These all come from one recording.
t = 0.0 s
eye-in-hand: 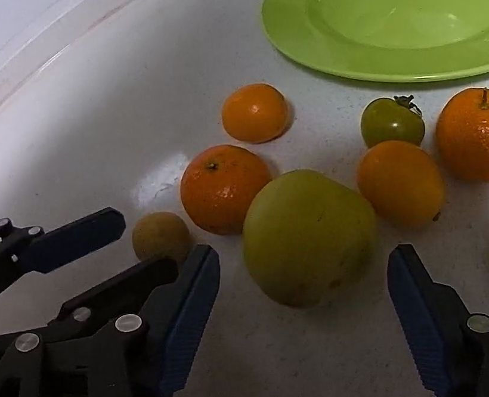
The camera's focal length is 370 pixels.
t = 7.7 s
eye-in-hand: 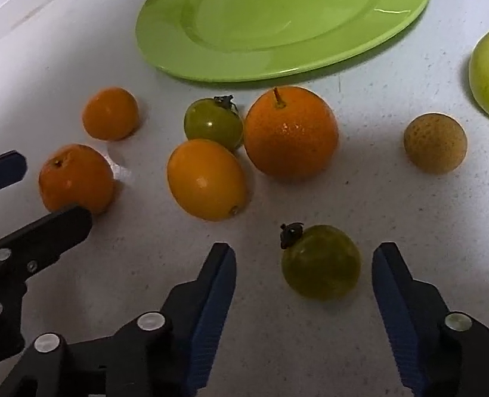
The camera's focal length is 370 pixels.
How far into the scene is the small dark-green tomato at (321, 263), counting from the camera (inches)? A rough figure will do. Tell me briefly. 5 inches or so.
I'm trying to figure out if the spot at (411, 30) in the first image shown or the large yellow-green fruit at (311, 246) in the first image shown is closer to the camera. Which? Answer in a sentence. Pretty sure it's the large yellow-green fruit at (311, 246) in the first image shown.
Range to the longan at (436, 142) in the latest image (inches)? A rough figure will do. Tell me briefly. 5 inches from the camera.
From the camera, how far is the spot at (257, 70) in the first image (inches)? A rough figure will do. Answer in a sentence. It's about 9 inches away.
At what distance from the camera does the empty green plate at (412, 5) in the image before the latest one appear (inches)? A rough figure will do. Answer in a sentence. Its depth is about 8 inches.
